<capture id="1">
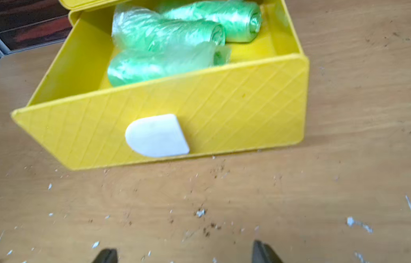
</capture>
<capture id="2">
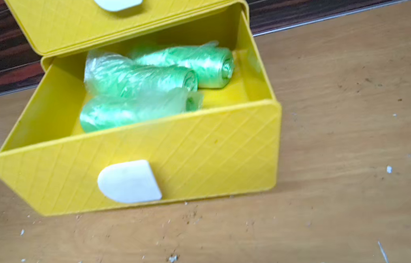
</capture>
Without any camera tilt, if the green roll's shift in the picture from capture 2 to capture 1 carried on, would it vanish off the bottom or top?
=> top
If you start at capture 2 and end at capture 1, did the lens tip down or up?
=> down
